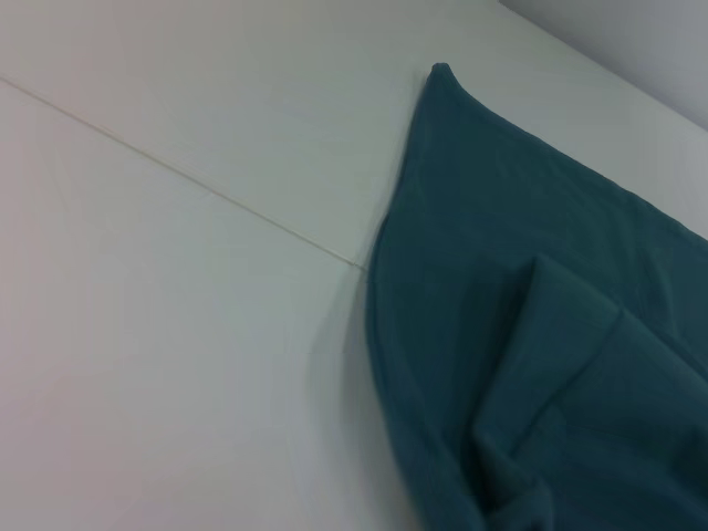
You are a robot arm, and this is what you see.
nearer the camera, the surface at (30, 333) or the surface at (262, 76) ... surface at (30, 333)
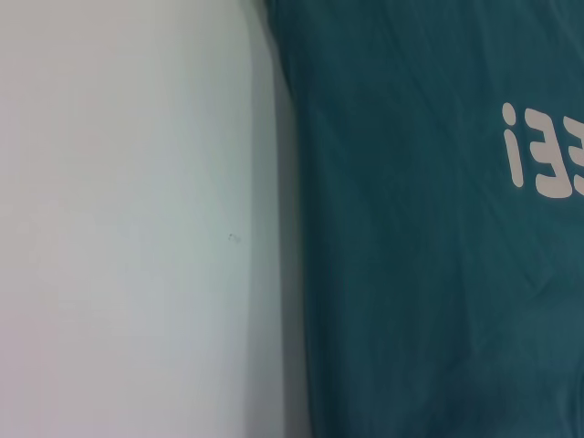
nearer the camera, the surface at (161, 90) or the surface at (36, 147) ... surface at (36, 147)
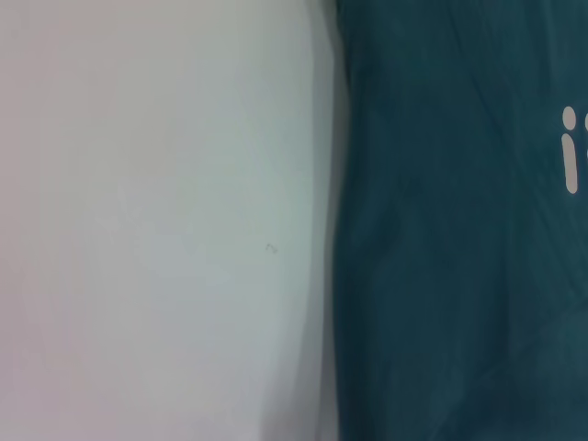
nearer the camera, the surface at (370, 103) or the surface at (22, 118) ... surface at (22, 118)
